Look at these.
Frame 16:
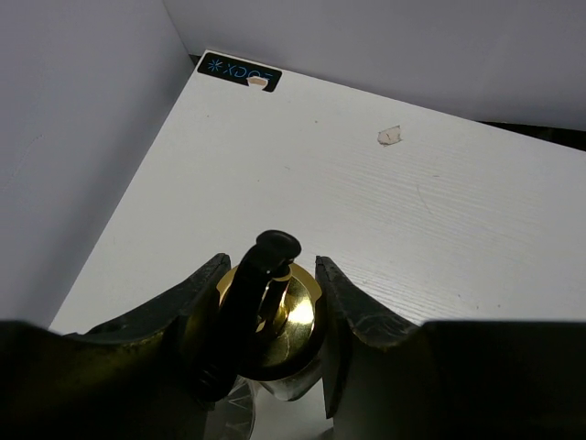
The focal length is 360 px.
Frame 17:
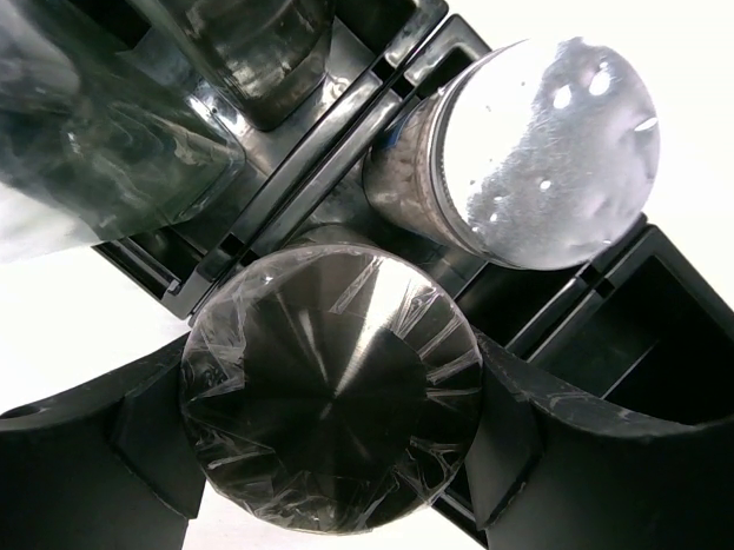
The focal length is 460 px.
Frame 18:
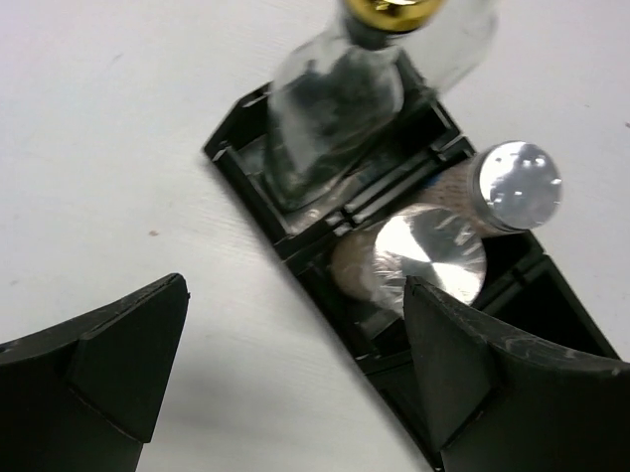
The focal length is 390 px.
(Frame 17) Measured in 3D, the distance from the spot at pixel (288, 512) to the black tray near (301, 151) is 5.0 in.
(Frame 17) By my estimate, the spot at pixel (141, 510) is 3.4 in from the camera.
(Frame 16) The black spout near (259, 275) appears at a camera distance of 4.2 in.
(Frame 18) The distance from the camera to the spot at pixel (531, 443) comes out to 2.6 in.
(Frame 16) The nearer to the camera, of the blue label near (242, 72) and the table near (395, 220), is the table.
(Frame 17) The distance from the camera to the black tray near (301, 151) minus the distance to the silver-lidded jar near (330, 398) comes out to 3.0 in.
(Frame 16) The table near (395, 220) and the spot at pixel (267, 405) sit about 8.8 in from each other.
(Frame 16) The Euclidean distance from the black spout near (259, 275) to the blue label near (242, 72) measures 16.3 in.
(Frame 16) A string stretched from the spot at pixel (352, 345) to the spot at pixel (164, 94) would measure 19.5 in.
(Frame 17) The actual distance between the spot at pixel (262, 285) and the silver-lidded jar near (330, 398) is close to 1.2 in.
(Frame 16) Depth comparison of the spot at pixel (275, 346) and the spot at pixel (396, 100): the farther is the spot at pixel (396, 100).
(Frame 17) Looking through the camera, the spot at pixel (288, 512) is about 4.2 in away.
